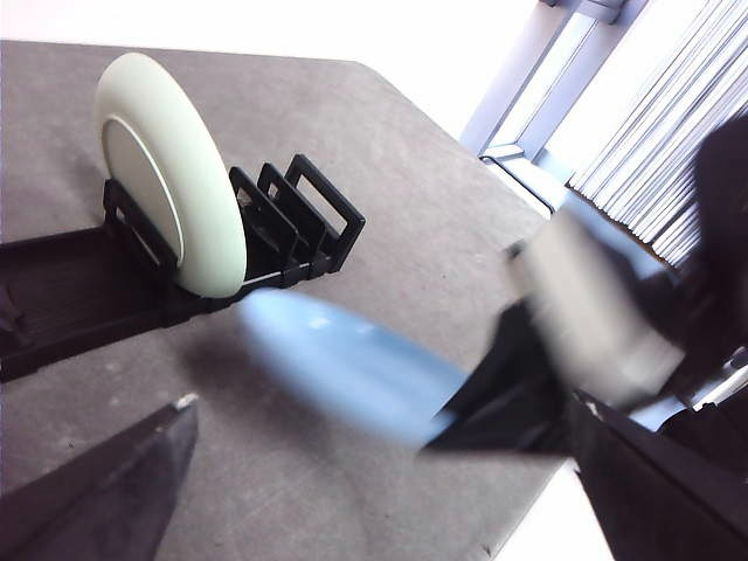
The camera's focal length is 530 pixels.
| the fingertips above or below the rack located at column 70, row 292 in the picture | Below |
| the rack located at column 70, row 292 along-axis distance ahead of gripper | 12.0 inches |
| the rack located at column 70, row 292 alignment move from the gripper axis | Left 10.2 inches / down 3.6 inches |
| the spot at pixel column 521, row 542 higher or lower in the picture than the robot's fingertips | Lower |
